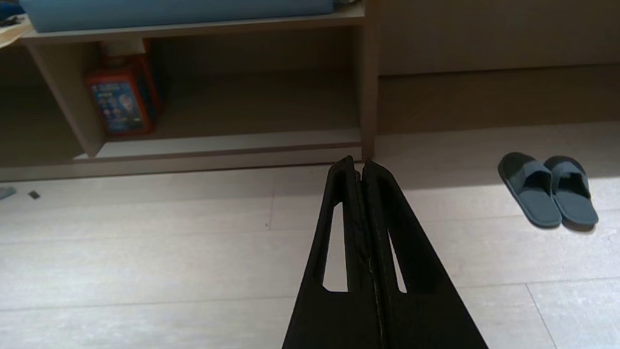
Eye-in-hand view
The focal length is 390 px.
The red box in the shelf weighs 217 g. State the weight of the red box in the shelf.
The red box in the shelf weighs 217 g.
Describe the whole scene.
A black gripper points out over a pale floor towards a low wooden shelf unit. A red box with a picture on it sits in the shelf, and part of a large blue object is on top. A pair of dark grey slippers lies on the floor to the right.
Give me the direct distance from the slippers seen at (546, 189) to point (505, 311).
Roughly 39.4 centimeters.
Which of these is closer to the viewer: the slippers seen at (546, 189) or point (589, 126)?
Going with the slippers seen at (546, 189).
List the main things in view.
Slippers, wooden shelf, red box, blue object, black gripper, pale floor
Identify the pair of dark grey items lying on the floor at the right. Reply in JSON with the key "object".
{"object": "slippers"}
